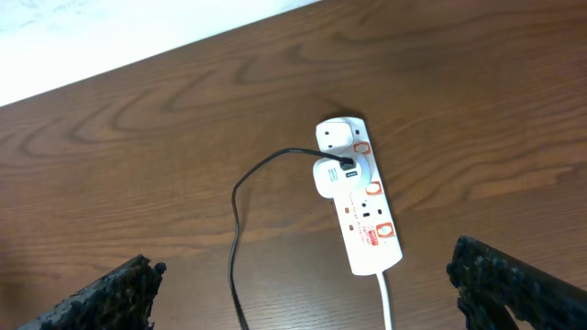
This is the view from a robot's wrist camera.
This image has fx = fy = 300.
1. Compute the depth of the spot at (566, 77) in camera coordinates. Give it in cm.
38.1 cm.
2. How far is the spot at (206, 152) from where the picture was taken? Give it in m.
0.476 m.
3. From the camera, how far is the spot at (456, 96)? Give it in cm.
40.9 cm.
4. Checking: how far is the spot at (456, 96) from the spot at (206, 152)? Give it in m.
0.377 m.
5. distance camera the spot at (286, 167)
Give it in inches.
17.4 in.
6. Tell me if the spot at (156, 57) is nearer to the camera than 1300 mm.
Yes.
